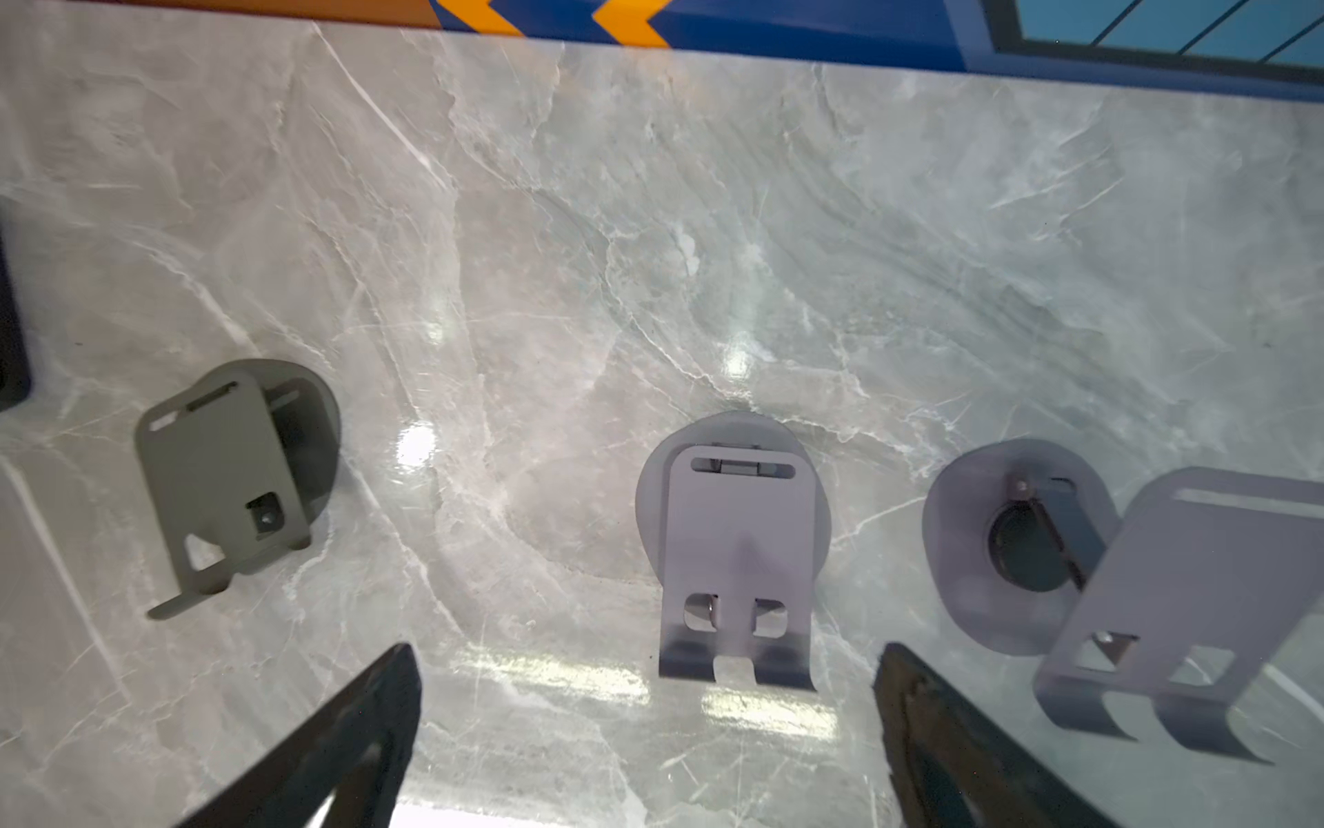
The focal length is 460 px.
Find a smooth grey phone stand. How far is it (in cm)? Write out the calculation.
Position in the image: (241, 441)
Edge pixels: (232, 362), (247, 573)
Size in the image = √((247 − 232)² + (573 − 362)²) = 212 px
Actual size ≈ 8.6 cm
Distance = focal length × actual size / size in the image = 460 × 8.6 / 212 = 18.7 cm
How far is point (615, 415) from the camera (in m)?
0.22
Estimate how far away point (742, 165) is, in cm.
23.0
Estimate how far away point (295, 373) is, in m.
0.23
